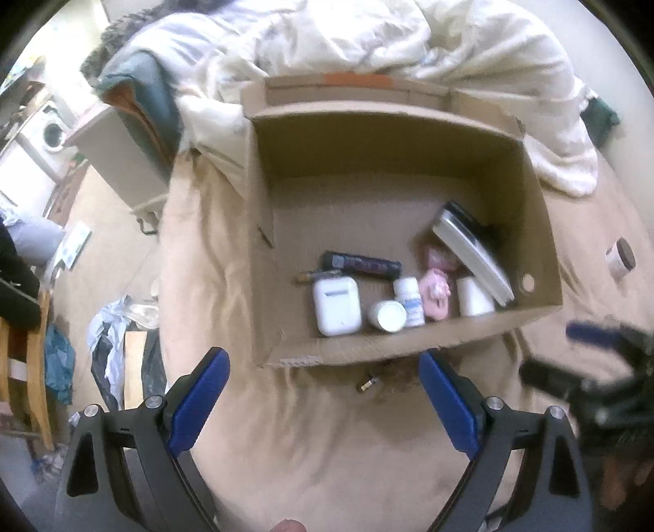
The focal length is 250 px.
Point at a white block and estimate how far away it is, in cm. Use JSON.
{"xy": [474, 296], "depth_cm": 23.3}
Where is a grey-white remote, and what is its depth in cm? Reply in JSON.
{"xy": [474, 254], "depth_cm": 22.2}
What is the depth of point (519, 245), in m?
0.22
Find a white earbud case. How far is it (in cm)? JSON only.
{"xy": [337, 305], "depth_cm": 23.2}
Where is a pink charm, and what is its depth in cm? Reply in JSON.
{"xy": [435, 290], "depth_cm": 23.8}
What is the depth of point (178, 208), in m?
0.32
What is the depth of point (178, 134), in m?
0.37
